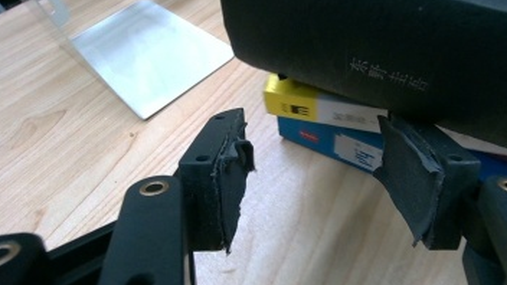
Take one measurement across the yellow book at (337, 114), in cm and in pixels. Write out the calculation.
Real span ~ 4.2 cm
Opposite edges: (264, 91), (378, 128)
Span in the image = sqrt((378 - 264)**2 + (128 - 91)**2) = 120 px
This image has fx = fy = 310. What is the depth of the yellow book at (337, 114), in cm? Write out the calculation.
Depth = focal length * real span / span in the image = 310 * 4.2 / 120 = 10.8 cm
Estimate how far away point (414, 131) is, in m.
0.089
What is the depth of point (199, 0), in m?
0.281
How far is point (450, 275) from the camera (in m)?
0.133
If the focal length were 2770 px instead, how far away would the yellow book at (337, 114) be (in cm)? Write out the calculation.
Depth = focal length * real span / span in the image = 2770 * 4.2 / 120 = 97.0 cm
